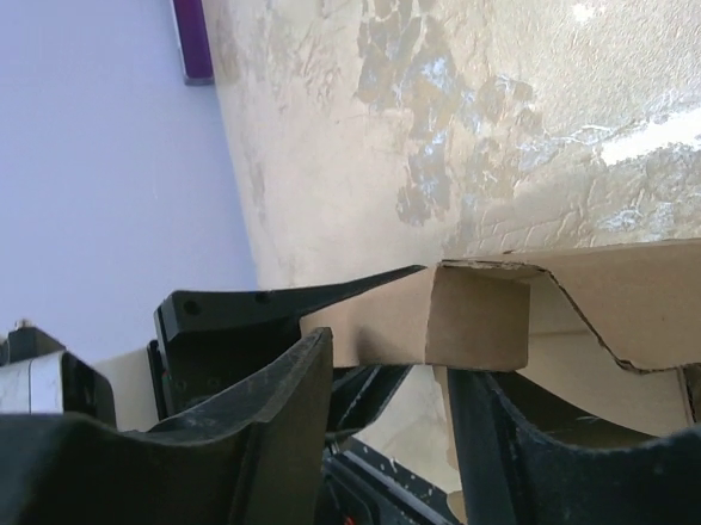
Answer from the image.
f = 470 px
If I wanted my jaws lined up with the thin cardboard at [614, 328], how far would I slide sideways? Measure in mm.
Right: 41 millimetres.
